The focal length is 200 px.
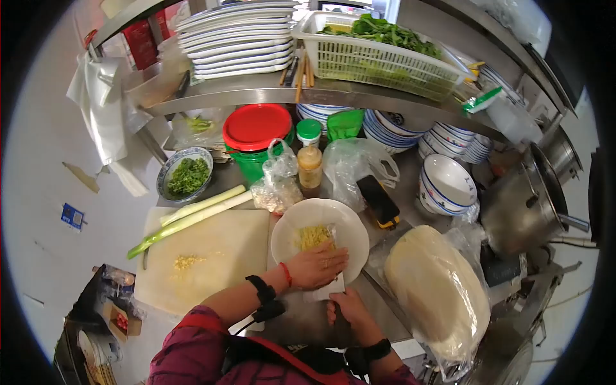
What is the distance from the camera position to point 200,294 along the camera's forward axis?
42.8cm

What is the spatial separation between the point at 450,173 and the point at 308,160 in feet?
1.53

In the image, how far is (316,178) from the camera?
0.48 metres

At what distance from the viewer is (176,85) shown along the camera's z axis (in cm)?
34.5

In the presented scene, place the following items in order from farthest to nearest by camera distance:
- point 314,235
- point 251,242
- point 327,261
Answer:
1. point 251,242
2. point 314,235
3. point 327,261

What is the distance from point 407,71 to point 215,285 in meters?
0.67

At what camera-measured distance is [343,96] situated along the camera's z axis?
35.6 cm

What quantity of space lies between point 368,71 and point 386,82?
0.164 feet

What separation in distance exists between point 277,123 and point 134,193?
479 millimetres

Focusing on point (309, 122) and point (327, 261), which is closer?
point (327, 261)

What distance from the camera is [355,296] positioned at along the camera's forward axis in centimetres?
36.1

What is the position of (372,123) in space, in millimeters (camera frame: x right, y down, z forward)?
(208, -227, 540)

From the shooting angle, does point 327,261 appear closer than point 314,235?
Yes

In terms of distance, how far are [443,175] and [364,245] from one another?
0.35 metres

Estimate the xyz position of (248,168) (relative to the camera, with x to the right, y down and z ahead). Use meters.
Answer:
(-0.161, -0.087, 0.556)

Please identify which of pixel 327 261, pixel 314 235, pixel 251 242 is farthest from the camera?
pixel 251 242

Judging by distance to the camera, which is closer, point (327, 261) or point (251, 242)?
point (327, 261)

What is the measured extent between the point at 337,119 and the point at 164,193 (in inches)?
22.18

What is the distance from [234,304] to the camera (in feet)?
1.02

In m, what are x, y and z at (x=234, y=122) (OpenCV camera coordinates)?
(-0.186, -0.205, 0.482)

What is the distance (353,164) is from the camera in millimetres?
539

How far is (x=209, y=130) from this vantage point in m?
0.55

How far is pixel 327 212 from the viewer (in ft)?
1.67
